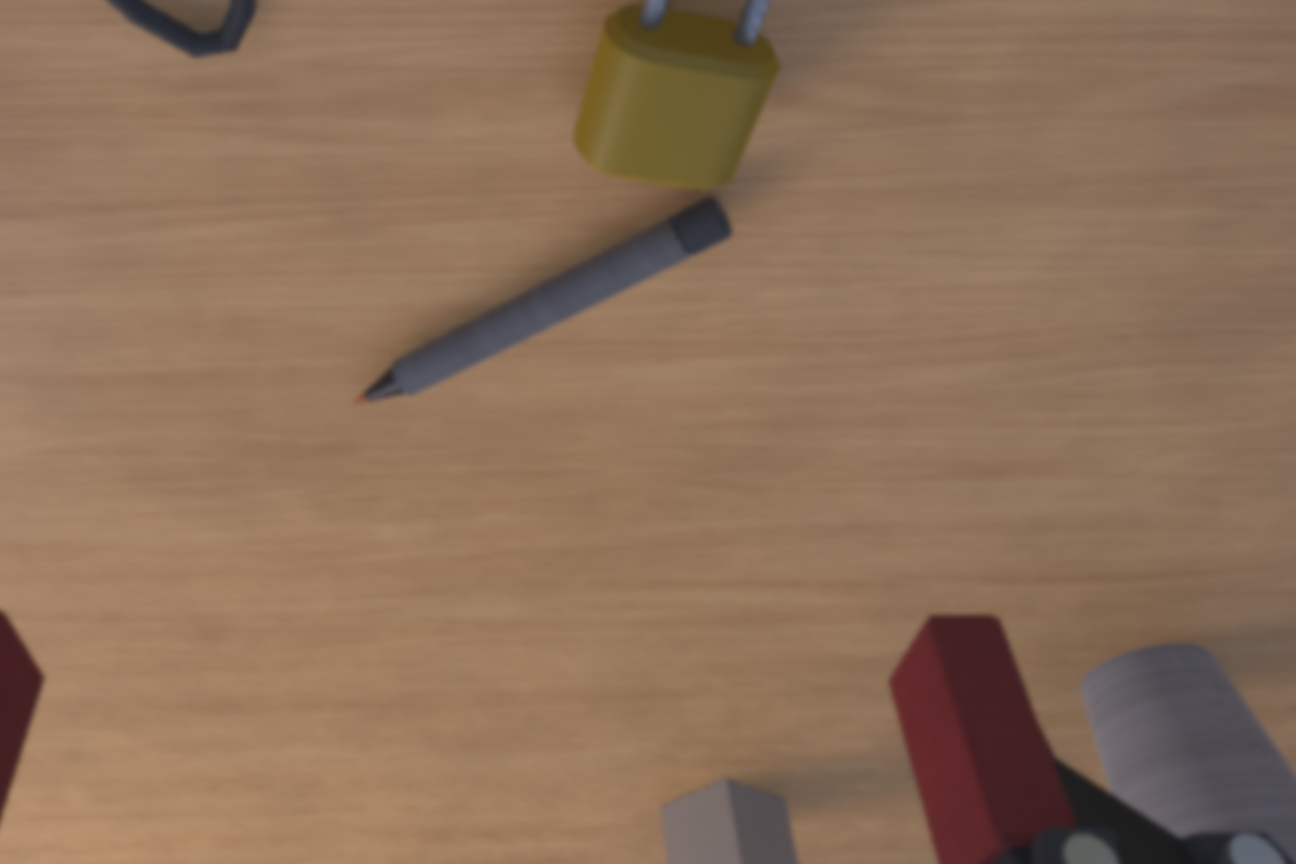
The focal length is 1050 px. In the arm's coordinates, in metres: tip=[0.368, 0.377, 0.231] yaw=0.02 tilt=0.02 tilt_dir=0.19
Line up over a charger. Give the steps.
Charger: pixel (676, 83)
Where the gripper would land: (466, 19)
Gap right in the image ≈ 0.039 m
Gap up in the image ≈ -0.001 m
Image right, in the arm's axes = (cos(yaw), sin(yaw)) = (cos(0.02), sin(0.02)) = (1.000, 0.020)
Image up, in the arm's axes = (-sin(yaw), cos(yaw)) = (-0.020, 1.000)
Move = gap right * image right + gap up * image up = 0.039 * (1.000, 0.020) + (-0.001) * (-0.020, 1.000) = (0.039, 0.000) m
New position = tip + move = (0.368, 0.377) + (0.039, 0.000) = (0.407, 0.377) m
Distance to move = sqrt(0.039^2 + 0.000^2) = 0.039 m
Lined up already (within 0.02 m)? 0.039 >= 0.02, so no
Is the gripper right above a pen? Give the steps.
Pen: pixel (558, 299)
Where the gripper would land: (466, 19)
Gap right in the image ≈ 0.022 m
Gap up in the image ≈ -0.065 m
Image right, in the arm's axes = (cos(yaw), sin(yaw)) = (cos(0.02), sin(0.02)) = (1.000, 0.020)
Image up, in the arm's axes = (-sin(yaw), cos(yaw)) = (-0.020, 1.000)
Move = gap right * image right + gap up * image up = 0.022 * (1.000, 0.020) + (-0.065) * (-0.020, 1.000) = (0.023, -0.065) m
New position = tip + move = (0.368, 0.377) + (0.023, -0.065) = (0.391, 0.312) m
Distance to move = sqrt(0.023^2 + (-0.065)^2) = 0.069 m
Lined up (within 0.02 m)? 0.069 >= 0.02, so no
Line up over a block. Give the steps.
Block: pixel (728, 847)
Where the gripper would land: (466, 19)
Gap right in the image ≈ 0.118 m
Gap up in the image ≈ -0.374 m
Image right, in the arm's axes = (cos(yaw), sin(yaw)) = (cos(0.02), sin(0.02)) = (1.000, 0.020)
Image up, in the arm's axes = (-sin(yaw), cos(yaw)) = (-0.020, 1.000)
Move = gap right * image right + gap up * image up = 0.118 * (1.000, 0.020) + (-0.374) * (-0.020, 1.000) = (0.125, -0.372) m
New position = tip + move = (0.368, 0.377) + (0.125, -0.372) = (0.493, 0.005) m
Distance to move = sqrt(0.125^2 + (-0.372)^2) = 0.392 m
Lined up already (within 0.02 m)? 0.392 >= 0.02, so no
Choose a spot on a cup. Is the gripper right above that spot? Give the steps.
Cup: pixel (1209, 762)
Where the gripper would land: (466, 19)
Gap right in the image ≈ 0.263 m
Gap up in the image ≈ -0.249 m
Image right, in the arm's axes = (cos(yaw), sin(yaw)) = (cos(0.02), sin(0.02)) = (1.000, 0.020)
Image up, in the arm's axes = (-sin(yaw), cos(yaw)) = (-0.020, 1.000)
Move = gap right * image right + gap up * image up = 0.263 * (1.000, 0.020) + (-0.249) * (-0.020, 1.000) = (0.268, -0.244) m
New position = tip + move = (0.368, 0.377) + (0.268, -0.244) = (0.636, 0.133) m
Distance to move = sqrt(0.268^2 + (-0.244)^2) = 0.362 m
Lined up (within 0.02 m)? 0.362 >= 0.02, so no
